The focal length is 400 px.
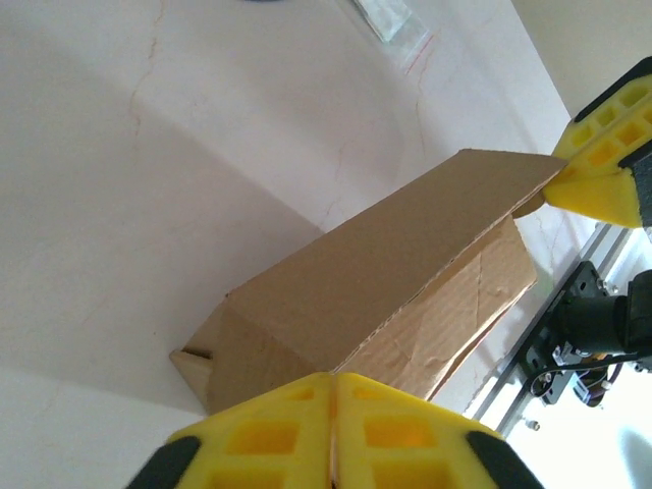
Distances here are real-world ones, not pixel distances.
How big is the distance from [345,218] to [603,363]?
0.308m

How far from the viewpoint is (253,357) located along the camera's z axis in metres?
0.131

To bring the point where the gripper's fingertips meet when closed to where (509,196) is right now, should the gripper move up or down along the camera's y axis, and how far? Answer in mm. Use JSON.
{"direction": "up", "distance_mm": 54}

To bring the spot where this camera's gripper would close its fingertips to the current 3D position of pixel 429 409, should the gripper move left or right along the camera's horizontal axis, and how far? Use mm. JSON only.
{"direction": "right", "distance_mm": 17}

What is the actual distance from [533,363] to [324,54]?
38.0cm

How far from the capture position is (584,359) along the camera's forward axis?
468 mm

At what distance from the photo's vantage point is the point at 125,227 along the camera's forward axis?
0.834 ft

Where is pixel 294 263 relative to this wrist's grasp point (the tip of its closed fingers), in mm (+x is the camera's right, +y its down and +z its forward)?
(-13, -28, 54)

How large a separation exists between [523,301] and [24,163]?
0.462 meters

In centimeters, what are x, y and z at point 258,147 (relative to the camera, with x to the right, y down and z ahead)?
(-5.3, -7.6, 31.3)

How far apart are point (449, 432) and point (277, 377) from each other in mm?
68

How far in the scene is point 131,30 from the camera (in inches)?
11.06

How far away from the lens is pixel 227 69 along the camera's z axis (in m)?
0.313

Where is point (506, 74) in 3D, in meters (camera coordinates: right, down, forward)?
(0.234, -0.220, 0.517)

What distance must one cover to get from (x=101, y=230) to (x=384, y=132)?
25.9 centimetres

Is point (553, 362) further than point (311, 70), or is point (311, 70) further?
point (553, 362)

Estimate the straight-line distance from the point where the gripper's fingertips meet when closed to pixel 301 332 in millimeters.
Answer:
26

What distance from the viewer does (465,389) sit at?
37.4cm

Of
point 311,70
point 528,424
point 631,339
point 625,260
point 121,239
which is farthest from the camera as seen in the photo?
point 625,260

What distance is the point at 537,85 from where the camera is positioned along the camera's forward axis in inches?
21.71

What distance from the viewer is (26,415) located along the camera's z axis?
0.695 feet

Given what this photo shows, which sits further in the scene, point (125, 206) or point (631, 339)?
point (631, 339)

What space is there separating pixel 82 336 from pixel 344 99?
0.923 feet

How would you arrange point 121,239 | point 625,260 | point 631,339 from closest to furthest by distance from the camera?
point 121,239
point 631,339
point 625,260

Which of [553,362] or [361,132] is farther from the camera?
[553,362]

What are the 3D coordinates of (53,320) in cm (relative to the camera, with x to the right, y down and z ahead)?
(-15.5, 4.3, 22.6)

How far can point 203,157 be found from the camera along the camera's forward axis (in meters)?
0.290
